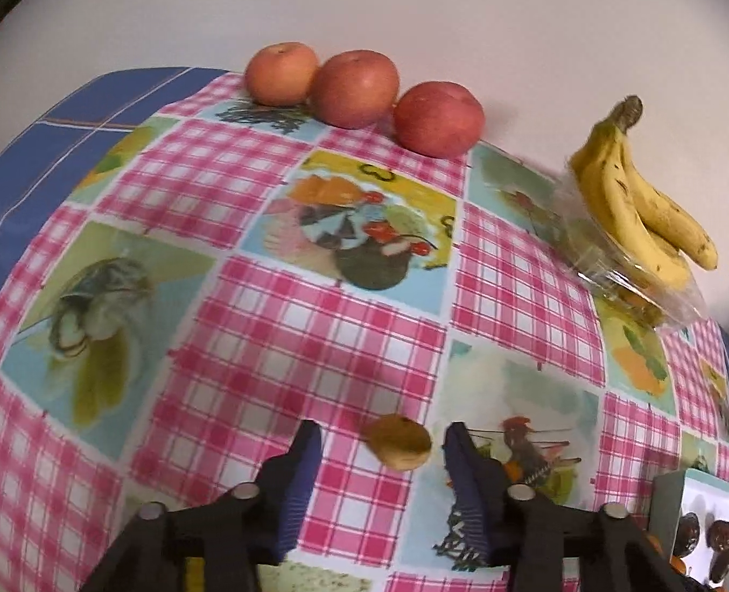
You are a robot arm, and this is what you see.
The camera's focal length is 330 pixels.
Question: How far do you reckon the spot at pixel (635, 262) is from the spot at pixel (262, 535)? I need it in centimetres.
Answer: 26.8

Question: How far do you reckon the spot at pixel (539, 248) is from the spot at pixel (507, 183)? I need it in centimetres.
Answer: 8.3

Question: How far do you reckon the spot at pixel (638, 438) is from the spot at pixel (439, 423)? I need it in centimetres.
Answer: 16.7

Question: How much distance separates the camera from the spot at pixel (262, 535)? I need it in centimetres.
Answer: 5.8

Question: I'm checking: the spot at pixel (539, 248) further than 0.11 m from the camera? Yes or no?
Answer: Yes.

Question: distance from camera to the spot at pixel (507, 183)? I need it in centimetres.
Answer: 28.6

